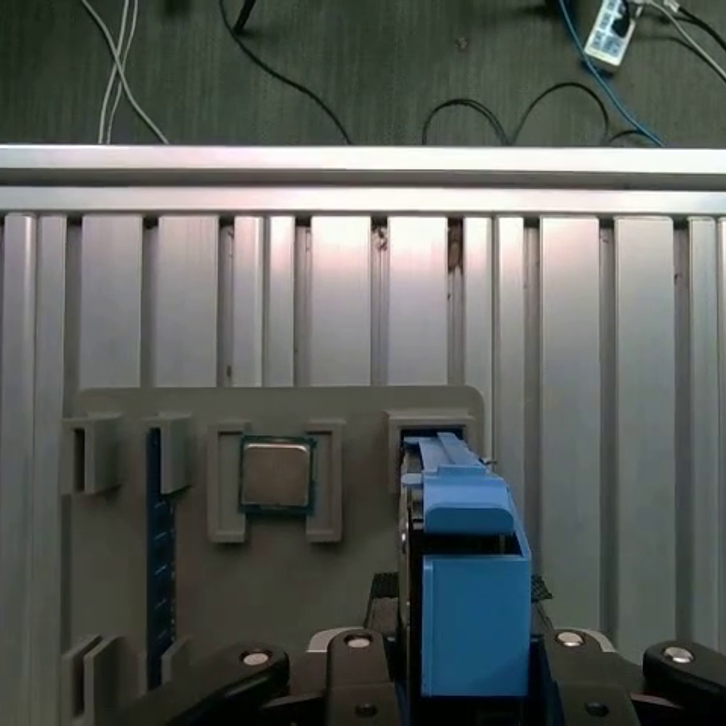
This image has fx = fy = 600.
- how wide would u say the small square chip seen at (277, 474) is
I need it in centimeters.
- About 3.4 centimeters, judging by the image.
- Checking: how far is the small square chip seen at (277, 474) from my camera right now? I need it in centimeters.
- It's about 29.0 centimeters away.
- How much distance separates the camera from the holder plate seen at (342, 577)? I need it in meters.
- Depth: 0.301 meters.
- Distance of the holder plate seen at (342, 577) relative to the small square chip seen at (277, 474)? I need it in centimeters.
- I get 6.3 centimeters.
